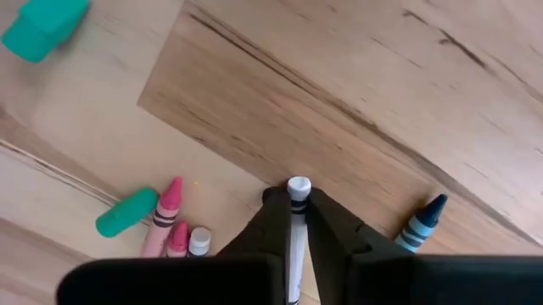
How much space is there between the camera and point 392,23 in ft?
0.23

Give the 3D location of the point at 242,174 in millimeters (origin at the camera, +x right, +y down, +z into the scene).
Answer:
(-12, 8, 94)

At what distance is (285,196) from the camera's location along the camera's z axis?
94 mm

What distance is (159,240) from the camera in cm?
9.8

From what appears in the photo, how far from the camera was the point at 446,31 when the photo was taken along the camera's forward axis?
0.07m

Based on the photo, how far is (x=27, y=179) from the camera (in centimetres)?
9.7

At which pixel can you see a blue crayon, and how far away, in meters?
(423,222), 0.089 meters

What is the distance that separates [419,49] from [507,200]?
57mm

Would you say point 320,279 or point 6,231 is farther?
point 6,231

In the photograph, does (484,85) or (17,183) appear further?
(17,183)

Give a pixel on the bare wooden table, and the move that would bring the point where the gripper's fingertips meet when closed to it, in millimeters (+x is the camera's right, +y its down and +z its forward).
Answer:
(356, 102), offset (13, -33, -29)

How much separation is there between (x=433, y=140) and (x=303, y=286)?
0.08 meters

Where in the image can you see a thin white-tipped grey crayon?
[297, 213]

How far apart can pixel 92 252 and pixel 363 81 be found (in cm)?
12.4

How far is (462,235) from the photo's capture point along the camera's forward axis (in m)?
0.09

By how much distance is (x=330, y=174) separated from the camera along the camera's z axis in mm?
91

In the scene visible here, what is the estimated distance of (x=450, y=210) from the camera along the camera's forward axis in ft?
0.29

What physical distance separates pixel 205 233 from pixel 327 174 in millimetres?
50

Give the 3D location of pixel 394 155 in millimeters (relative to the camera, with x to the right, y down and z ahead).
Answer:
(37, 1, 87)

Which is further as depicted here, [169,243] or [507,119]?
[169,243]
